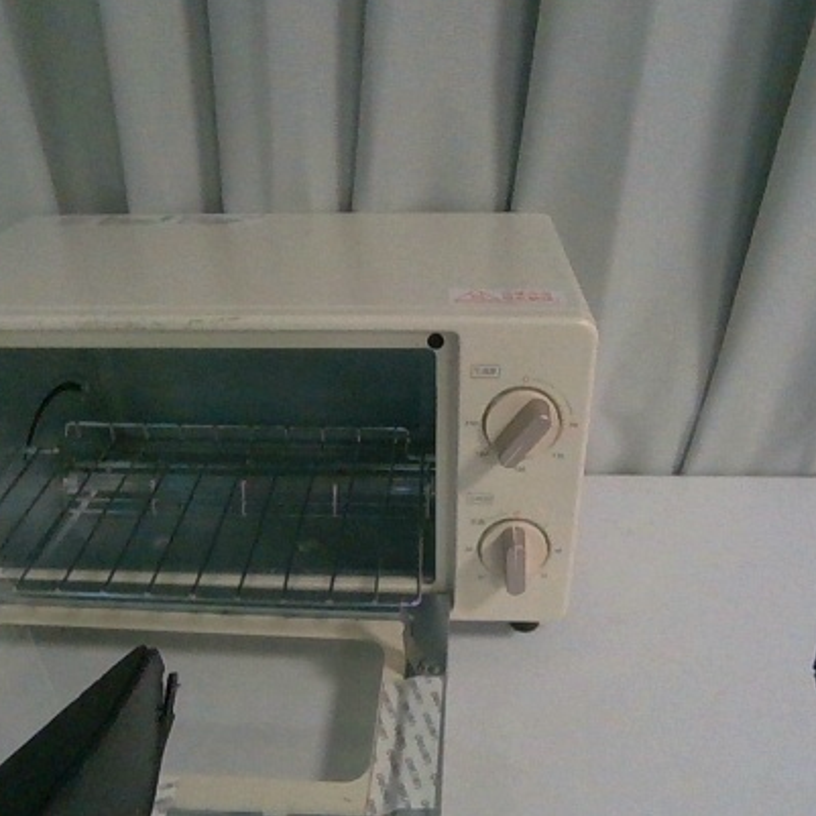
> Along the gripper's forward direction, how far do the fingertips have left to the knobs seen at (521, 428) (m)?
0.257 meters
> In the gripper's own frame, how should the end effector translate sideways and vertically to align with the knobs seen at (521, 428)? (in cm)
Right 5.0 centimeters, down 10.0 centimeters
